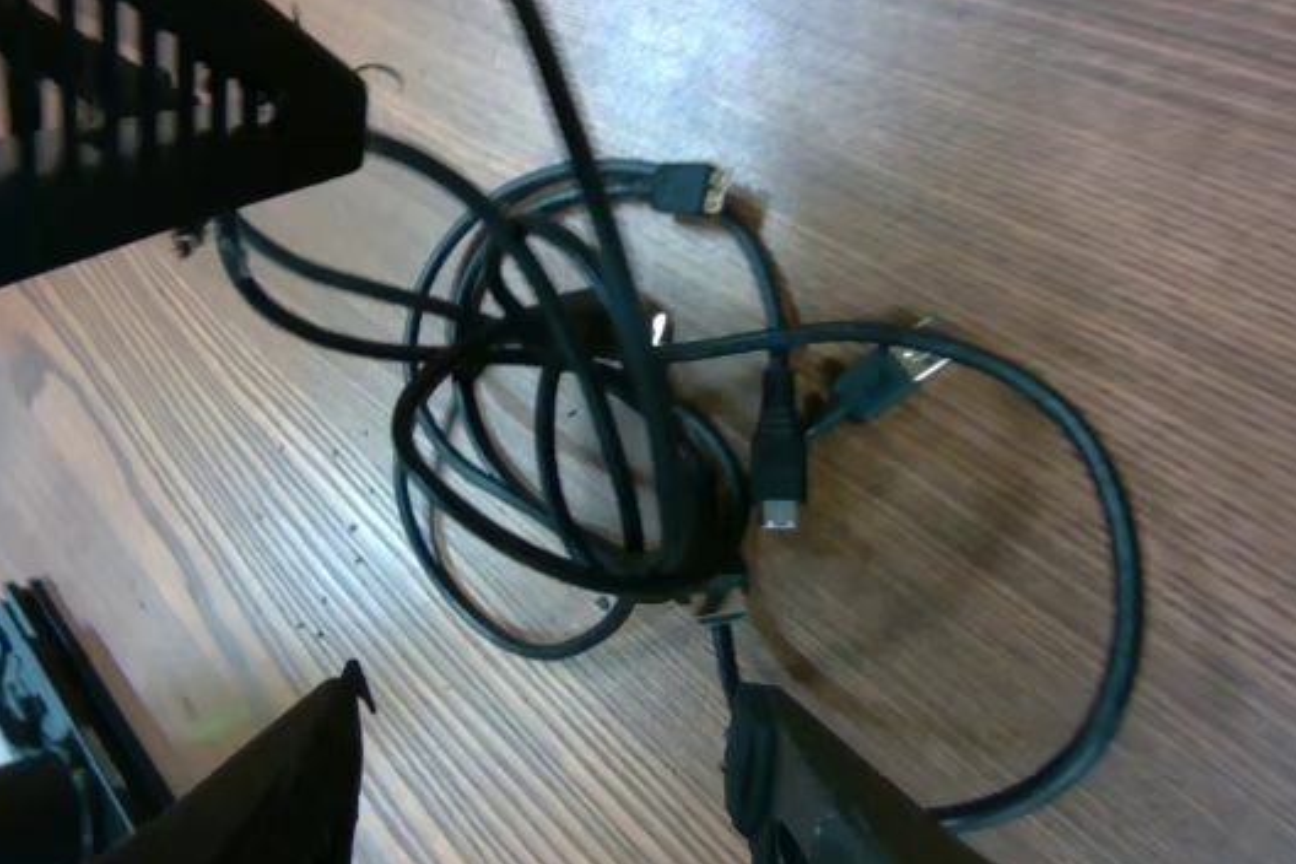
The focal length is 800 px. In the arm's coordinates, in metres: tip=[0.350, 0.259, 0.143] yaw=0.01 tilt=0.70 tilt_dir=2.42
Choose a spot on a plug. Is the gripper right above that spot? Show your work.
Plug: at (779, 455)
Going straight down, the gripper lands at: (844, 564)
Error right in the picture ≈ -0.014 m
Error up in the picture ≈ 0.031 m
Picture right, in the arm's axes = (cos(yaw), sin(yaw)) = (cos(0.01), sin(0.01)) = (1.000, 0.010)
Picture up, in the arm's axes = (-sin(yaw), cos(yaw)) = (-0.010, 1.000)
Move = error right × picture right + error up × picture up = -0.014 × (1.000, 0.010) + 0.031 × (-0.010, 1.000) = (-0.014, 0.031) m
Goal = tip + move = (0.350, 0.259) + (-0.014, 0.031) = (0.336, 0.290) m
Distance to move = √((-0.014)² + 0.031²) = 0.034 m
Lined up (within 0.02 m)? 0.034 ≥ 0.02, so no
